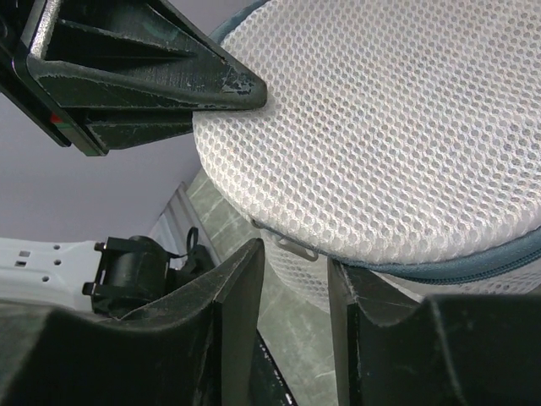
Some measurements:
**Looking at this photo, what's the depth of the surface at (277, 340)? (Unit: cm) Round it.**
Approx. 38 centimeters

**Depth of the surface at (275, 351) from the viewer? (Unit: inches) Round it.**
Approx. 15 inches

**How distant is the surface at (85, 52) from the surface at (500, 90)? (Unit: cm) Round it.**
Approx. 16 centimeters

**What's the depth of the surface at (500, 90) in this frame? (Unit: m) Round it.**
Approx. 0.13 meters

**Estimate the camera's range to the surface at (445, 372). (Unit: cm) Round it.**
Approx. 3 centimeters

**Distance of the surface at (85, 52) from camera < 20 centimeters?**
Yes

